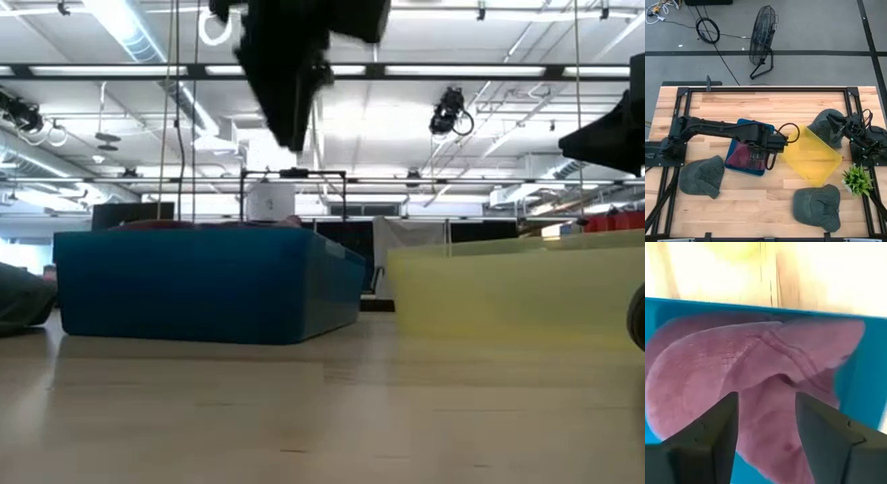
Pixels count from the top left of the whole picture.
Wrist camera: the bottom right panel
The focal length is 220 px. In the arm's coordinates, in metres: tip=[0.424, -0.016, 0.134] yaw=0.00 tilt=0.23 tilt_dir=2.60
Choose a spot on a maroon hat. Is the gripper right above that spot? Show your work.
Maroon hat: at (753, 356)
Where the gripper would land: (779, 364)
Offset right in the picture ≈ -0.023 m
Offset up in the picture ≈ 0.007 m
Picture right, in the arm's axes = (cos(yaw), sin(yaw)) = (cos(0.00), sin(0.00)) = (1.000, 0.000)
Picture up, in the arm's axes = (-sin(yaw), cos(yaw)) = (0.000, 1.000)
Move = offset right × picture right + offset up × picture up = -0.023 × (1.000, 0.000) + 0.007 × (0.000, 1.000) = (-0.023, 0.007) m
Goal = tip + move = (0.424, -0.016) + (-0.023, 0.007) = (0.401, -0.009) m
Length of the move = √((-0.023)² + 0.007²) = 0.024 m
Lined up (within 0.02 m)? 0.024 ≥ 0.02, so no
